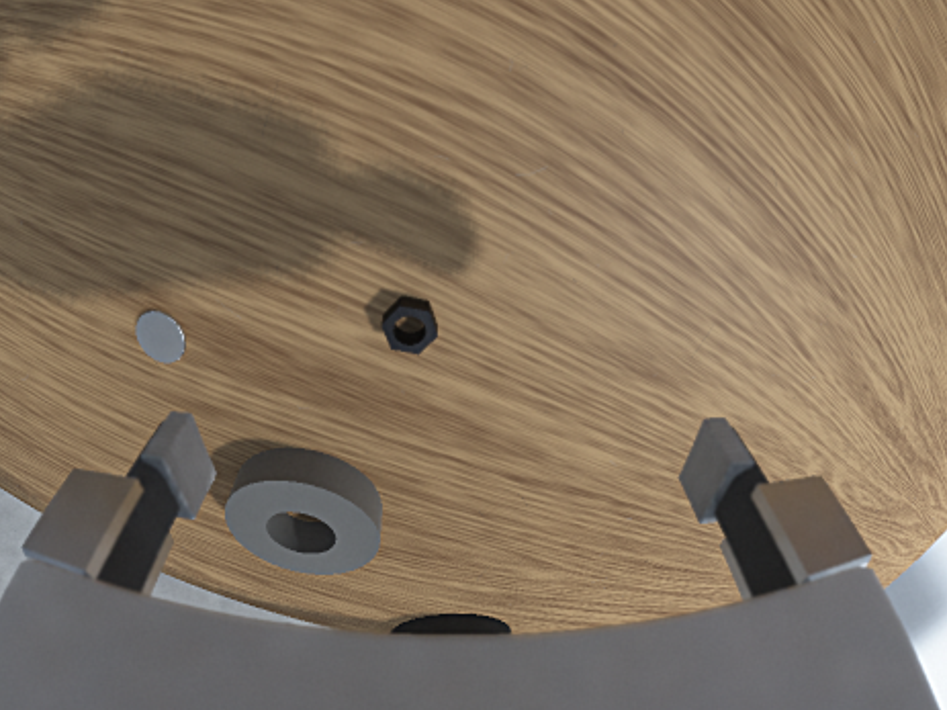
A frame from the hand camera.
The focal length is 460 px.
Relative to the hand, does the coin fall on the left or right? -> left
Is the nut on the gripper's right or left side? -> left
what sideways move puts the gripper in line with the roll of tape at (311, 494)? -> left by 2.2 inches
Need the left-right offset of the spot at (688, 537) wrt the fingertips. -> right by 5.7 inches
